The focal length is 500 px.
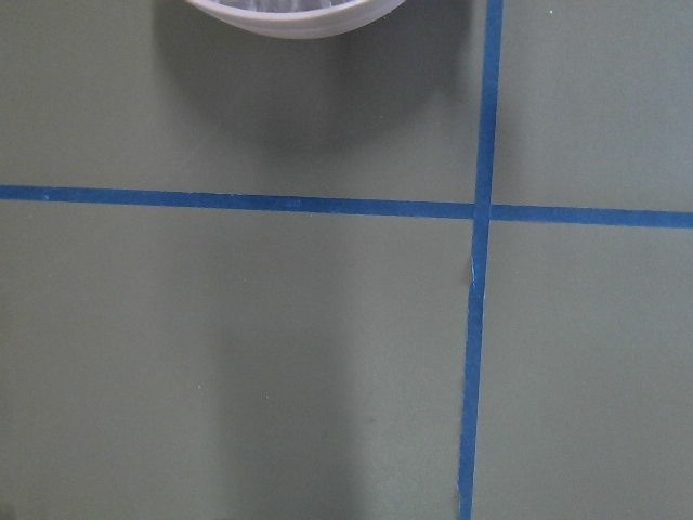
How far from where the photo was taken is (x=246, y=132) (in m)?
0.33

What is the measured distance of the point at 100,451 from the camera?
34.1 cm

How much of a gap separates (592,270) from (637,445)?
0.379 feet

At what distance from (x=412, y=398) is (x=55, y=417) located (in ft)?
0.80

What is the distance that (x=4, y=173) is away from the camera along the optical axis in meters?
0.34

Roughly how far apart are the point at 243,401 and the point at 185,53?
9.14 inches

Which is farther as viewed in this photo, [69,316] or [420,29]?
[69,316]

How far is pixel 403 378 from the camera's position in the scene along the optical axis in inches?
12.82

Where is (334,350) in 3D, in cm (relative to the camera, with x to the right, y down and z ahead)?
(-0.9, 6.0, 32.8)

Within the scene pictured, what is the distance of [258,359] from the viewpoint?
0.33 m

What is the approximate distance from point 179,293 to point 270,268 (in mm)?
64

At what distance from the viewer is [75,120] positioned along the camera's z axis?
0.33m

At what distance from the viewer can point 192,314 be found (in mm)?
334

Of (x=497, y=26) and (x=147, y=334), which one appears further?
(x=147, y=334)

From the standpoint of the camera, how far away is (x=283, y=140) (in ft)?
1.07

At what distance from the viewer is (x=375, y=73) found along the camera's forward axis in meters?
0.32

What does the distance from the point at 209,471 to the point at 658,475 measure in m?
0.29

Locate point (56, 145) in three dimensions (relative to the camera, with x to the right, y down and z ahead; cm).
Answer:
(-19.5, -7.6, 33.6)

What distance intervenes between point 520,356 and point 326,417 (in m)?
0.13

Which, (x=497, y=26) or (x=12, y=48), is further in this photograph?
(x=12, y=48)

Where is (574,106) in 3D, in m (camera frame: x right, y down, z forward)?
(0.141, -0.095, 0.312)
